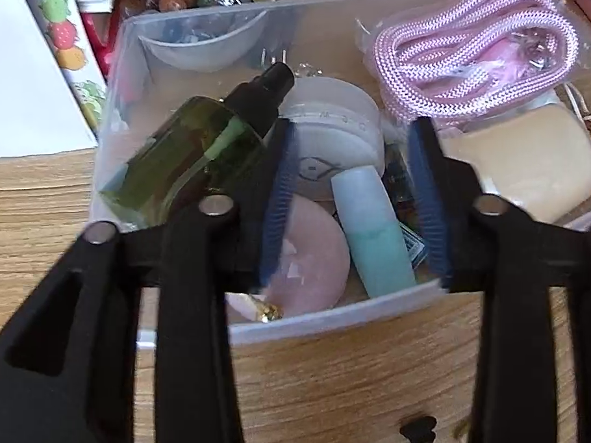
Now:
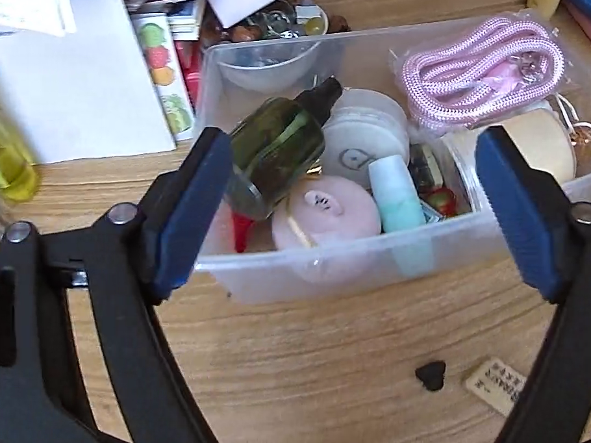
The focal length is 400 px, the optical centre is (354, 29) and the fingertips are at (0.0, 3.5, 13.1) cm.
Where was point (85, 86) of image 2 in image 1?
out of view
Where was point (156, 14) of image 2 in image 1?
out of view
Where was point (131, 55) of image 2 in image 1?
[29, 34]
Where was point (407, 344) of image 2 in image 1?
[387, 396]
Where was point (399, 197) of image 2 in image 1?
[372, 222]
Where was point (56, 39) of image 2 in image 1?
out of view
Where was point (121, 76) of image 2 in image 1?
[20, 61]
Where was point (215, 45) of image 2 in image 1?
[136, 16]
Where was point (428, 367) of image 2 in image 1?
[415, 423]
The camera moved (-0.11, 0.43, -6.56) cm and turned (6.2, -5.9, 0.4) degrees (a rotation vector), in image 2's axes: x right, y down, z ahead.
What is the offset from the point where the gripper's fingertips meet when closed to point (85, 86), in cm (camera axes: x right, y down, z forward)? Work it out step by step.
Same point in image 1: out of view, so can't triangulate
Estimated depth ≈ 23.0 cm
Right of the camera ≈ -18.7 cm
Down from the camera ≈ 4.0 cm
From the fingertips = (right, down, depth) - fingertips = (-18.7, 4.0, 23.0) - (0.0, 3.5, 13.1) = (-18.7, 0.5, 9.9) cm
If I closed now, would that point be between the fingertips? no
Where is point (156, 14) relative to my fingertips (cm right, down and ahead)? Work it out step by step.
Same point in image 1: out of view, so can't triangulate
Estimated depth ≈ 23.9 cm
Right of the camera ≈ -12.9 cm
Down from the camera ≈ -1.0 cm
From the fingertips = (right, down, depth) - fingertips = (-12.9, -1.0, 23.9) - (0.0, 3.5, 13.1) = (-12.9, -4.5, 10.8) cm
If I closed now, would that point be between the fingertips? no
